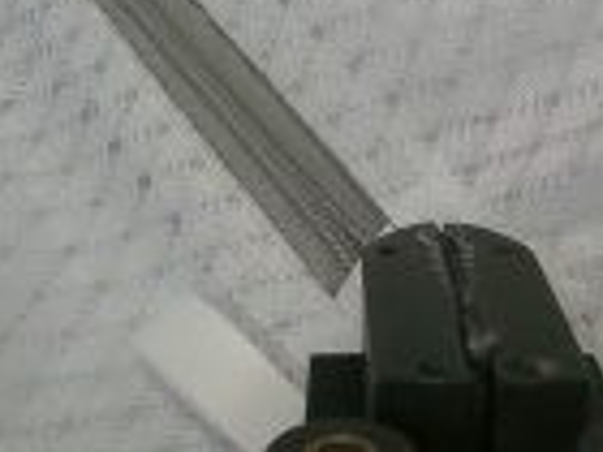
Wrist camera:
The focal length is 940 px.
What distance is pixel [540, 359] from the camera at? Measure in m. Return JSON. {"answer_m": 0.072}
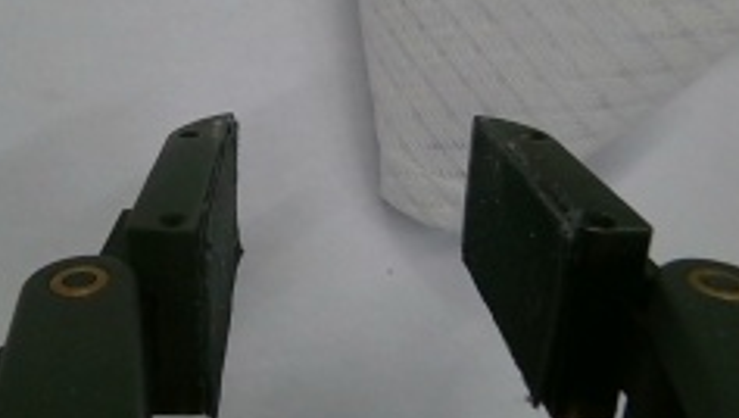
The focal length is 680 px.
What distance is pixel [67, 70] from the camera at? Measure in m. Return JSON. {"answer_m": 0.142}
